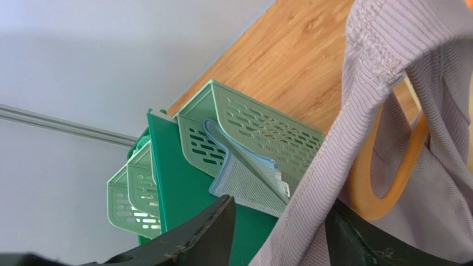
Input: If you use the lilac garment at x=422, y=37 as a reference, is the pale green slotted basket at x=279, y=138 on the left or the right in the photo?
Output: left
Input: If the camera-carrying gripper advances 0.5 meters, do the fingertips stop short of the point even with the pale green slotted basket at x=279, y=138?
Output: No
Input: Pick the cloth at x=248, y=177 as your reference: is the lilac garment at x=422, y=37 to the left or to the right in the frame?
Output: right
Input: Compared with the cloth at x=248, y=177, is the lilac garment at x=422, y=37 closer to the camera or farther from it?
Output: closer
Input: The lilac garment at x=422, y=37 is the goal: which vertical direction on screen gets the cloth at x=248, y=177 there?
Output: up
